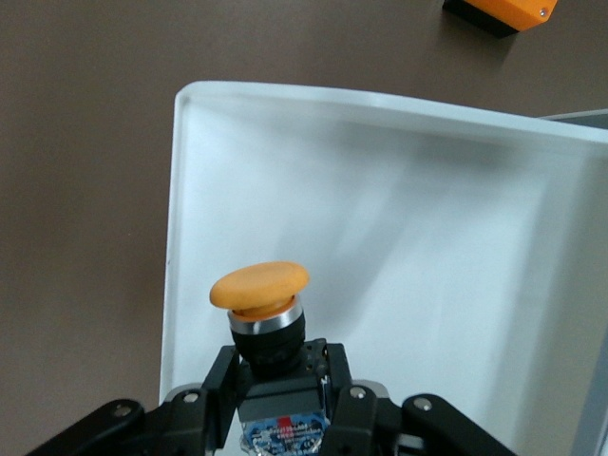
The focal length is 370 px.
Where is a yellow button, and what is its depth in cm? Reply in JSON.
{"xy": [258, 290], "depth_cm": 14.7}
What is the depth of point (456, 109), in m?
0.127
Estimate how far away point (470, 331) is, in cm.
22.3
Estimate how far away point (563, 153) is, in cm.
18.3
